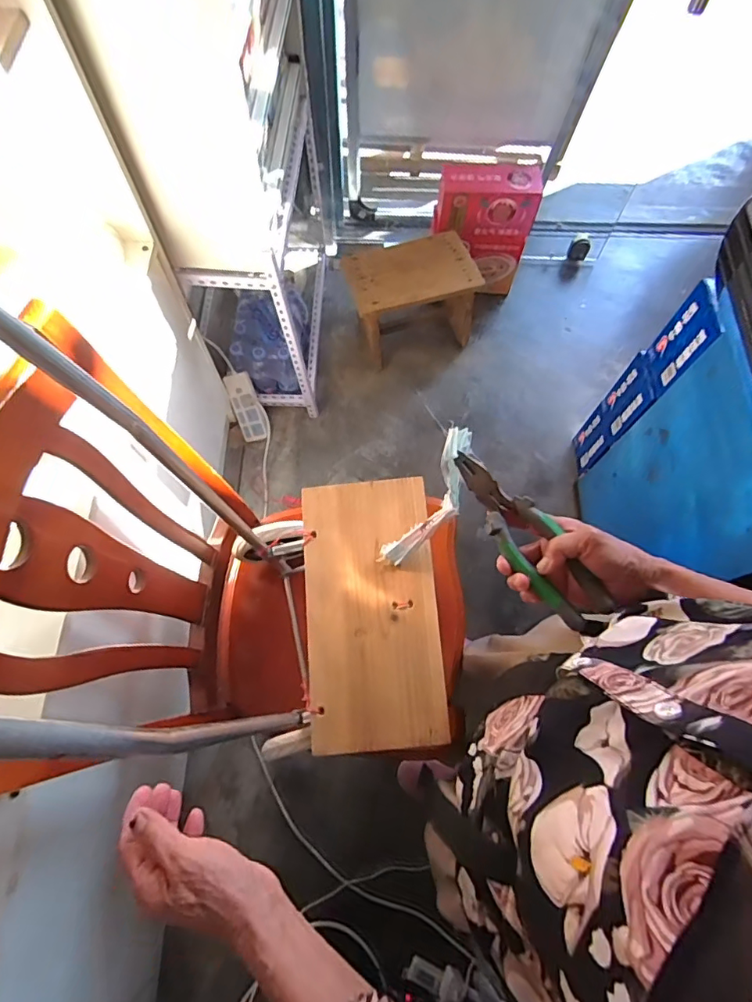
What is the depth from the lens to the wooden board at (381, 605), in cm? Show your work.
Edges: (362, 482), (381, 752)
True size across the view ≈ 36.1 cm
Size in the image = √((381 - 362)² + (752 - 482)²) = 271 px
Focal length ≈ 510 px
Depth = focal length · true size / size in the image = 510 · 36.1 / 271 = 67.9 cm
